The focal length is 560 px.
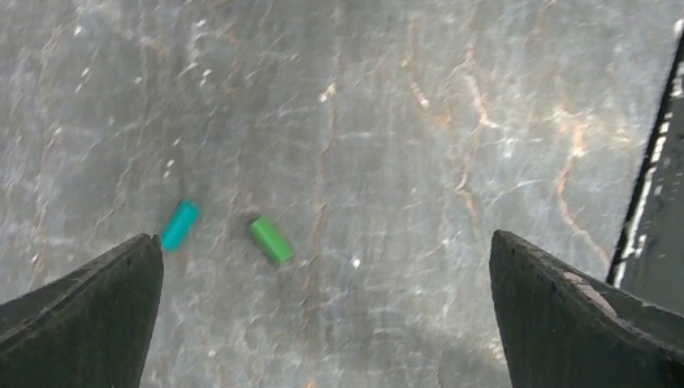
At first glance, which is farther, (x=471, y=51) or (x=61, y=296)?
(x=471, y=51)

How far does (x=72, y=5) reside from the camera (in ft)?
1.121

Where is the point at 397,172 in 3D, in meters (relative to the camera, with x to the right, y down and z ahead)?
(0.035, -0.014, 0.360)

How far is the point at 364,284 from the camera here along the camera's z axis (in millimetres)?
360

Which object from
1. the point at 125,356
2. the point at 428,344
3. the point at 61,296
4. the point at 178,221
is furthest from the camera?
the point at 428,344

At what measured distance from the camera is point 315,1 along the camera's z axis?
353mm

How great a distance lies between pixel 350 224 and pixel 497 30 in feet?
0.515

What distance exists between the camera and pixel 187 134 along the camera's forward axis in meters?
0.349

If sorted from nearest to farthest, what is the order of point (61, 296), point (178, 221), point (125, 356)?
1. point (61, 296)
2. point (125, 356)
3. point (178, 221)

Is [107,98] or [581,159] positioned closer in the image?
[107,98]

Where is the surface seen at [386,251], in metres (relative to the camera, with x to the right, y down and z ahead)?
(0.028, 0.037, 0.360)

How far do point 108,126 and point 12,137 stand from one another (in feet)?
0.194

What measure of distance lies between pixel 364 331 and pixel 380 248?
0.054 m

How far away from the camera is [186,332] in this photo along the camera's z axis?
0.352 metres

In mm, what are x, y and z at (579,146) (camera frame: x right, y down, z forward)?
(155, -31, 368)

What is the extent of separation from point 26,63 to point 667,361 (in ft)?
1.221

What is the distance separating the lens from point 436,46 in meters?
0.359

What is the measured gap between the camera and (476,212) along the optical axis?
0.364m

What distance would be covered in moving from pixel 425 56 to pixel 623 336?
0.296 m

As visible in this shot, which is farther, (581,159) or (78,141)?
(581,159)

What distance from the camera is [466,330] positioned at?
366mm

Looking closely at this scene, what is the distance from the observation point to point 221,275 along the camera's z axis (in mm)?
353

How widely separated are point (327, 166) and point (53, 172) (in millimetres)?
170
